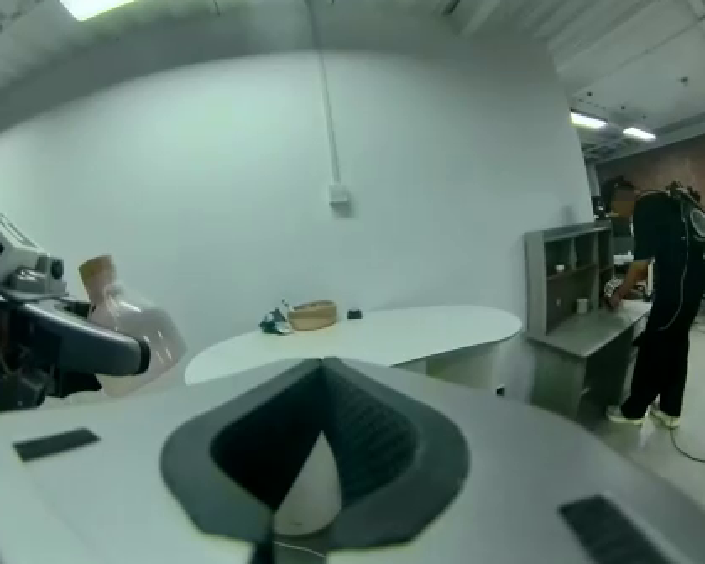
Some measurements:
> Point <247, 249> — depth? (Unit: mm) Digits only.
1127
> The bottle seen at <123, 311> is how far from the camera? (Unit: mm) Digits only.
141
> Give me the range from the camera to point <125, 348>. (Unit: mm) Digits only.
121
